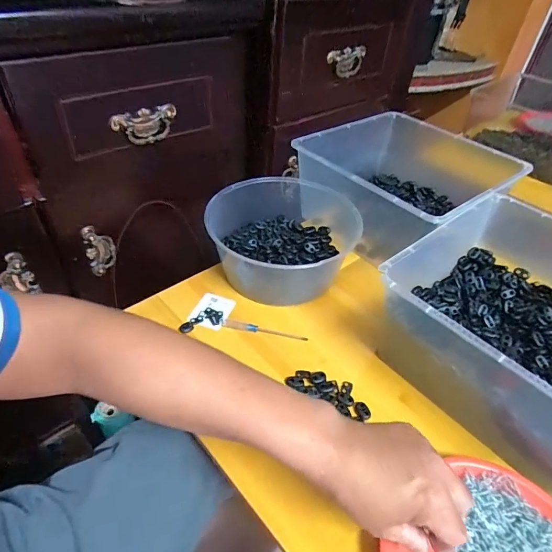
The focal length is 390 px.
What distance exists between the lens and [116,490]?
44.1cm

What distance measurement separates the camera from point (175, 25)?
48.3cm

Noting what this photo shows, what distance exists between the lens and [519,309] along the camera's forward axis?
1.853 ft

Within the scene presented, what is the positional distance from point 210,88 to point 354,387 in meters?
0.45

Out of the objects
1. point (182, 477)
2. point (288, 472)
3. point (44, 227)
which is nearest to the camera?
point (288, 472)

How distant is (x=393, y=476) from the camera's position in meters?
0.29

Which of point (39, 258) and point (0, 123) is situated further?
point (39, 258)

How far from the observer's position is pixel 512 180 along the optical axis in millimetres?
630

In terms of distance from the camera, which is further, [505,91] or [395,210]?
[505,91]

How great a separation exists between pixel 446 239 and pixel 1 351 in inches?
19.75

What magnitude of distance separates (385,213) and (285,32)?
0.32 m

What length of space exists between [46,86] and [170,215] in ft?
0.87

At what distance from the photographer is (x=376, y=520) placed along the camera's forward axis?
293 millimetres

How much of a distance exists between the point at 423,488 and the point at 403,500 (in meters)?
0.02

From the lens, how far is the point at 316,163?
64.2 cm

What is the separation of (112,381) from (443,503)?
26.6 cm

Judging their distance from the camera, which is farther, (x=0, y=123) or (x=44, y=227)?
(x=44, y=227)

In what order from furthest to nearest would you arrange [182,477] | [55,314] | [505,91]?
1. [505,91]
2. [182,477]
3. [55,314]

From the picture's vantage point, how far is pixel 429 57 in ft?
4.42

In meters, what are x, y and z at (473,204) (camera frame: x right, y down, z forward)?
(0.282, -0.102, 0.561)

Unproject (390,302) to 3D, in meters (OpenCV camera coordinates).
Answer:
(0.136, 0.031, 0.465)

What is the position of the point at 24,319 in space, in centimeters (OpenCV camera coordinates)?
(-18.0, 3.1, 28.2)

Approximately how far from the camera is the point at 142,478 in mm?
451
